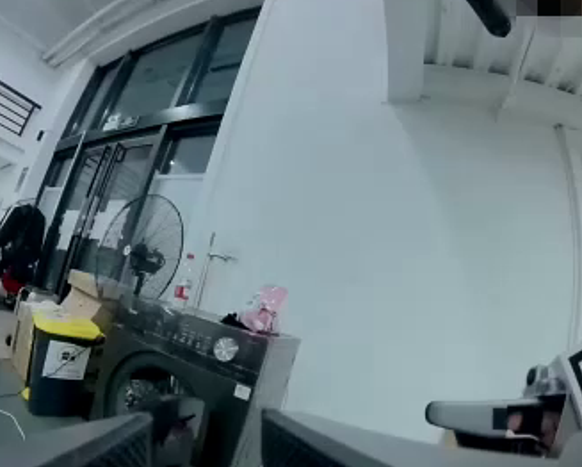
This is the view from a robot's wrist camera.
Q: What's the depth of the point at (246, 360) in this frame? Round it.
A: Depth: 0.6 meters.
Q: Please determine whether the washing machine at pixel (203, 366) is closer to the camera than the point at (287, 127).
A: Yes.
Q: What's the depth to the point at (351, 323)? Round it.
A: Roughly 1.3 meters.
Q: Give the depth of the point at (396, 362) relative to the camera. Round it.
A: 1.2 meters or so.
